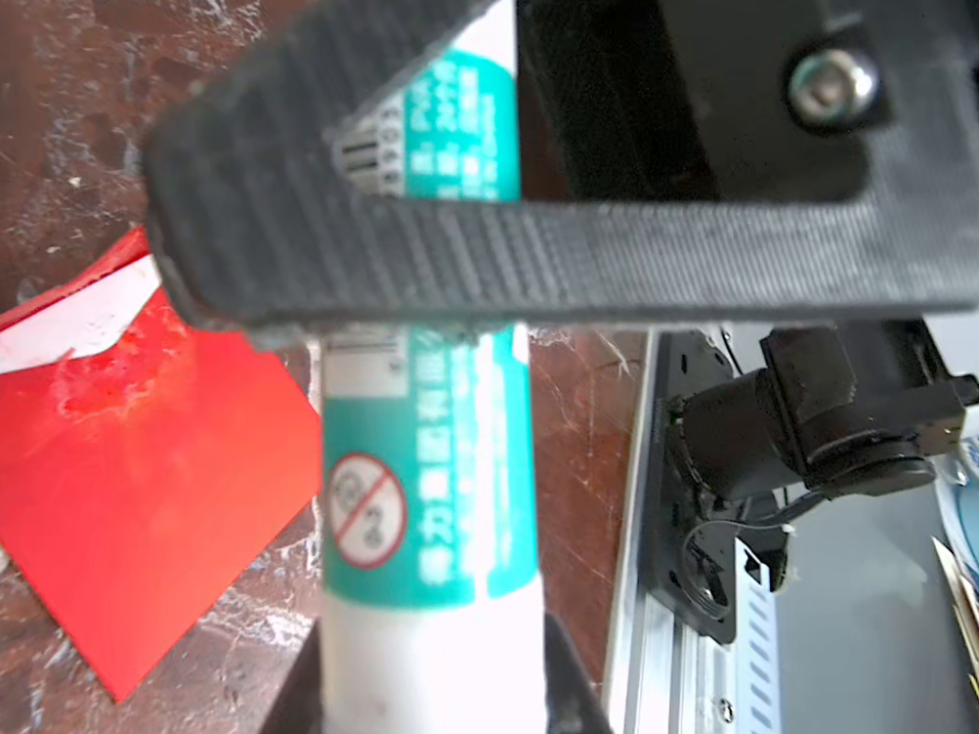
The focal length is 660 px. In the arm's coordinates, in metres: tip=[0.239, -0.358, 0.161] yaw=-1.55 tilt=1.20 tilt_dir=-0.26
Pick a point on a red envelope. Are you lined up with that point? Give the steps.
Red envelope: at (134, 459)
Going straight down, the gripper lands at: (138, 721)
Offset right in the image ≈ -0.022 m
Offset up in the image ≈ 0.068 m
Image right, in the arm's axes = (cos(yaw), sin(yaw)) = (cos(-1.55), sin(-1.55)) = (0.021, -1.000)
Image up, in the arm's axes = (-sin(yaw), cos(yaw)) = (1.000, 0.021)
Move = offset right × image right + offset up × image up = -0.022 × (0.021, -1.000) + 0.068 × (1.000, 0.021) = (0.068, 0.023) m
Target = tip + move = (0.239, -0.358) + (0.068, 0.023) = (0.307, -0.335) m
Length of the move = √(0.068² + 0.023²) = 0.072 m
Lined up (within 0.02 m)? 0.072 ≥ 0.02, so no
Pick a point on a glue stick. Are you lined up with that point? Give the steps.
Glue stick: at (434, 683)
Going straight down, the gripper lands at: (138, 721)
Offset right in the image ≈ -0.021 m (as if seen from straight overhead; perspective puts the point's pixel right of the landing spot)
Offset up in the image ≈ -0.009 m (as if seen from straight overhead; perspective puts the point's pixel above the landing spot)
Image right, in the arm's axes = (cos(yaw), sin(yaw)) = (cos(-1.55), sin(-1.55)) = (0.021, -1.000)
Image up, in the arm's axes = (-sin(yaw), cos(yaw)) = (1.000, 0.021)
Move = offset right × image right + offset up × image up = -0.021 × (0.021, -1.000) + (-0.009) × (1.000, 0.021) = (-0.009, 0.021) m
Target = tip + move = (0.239, -0.358) + (-0.009, 0.021) = (0.230, -0.337) m
Length of the move = √((-0.009)² + 0.021²) = 0.023 m
Lined up (within 0.02 m)? 0.023 ≥ 0.02, so no
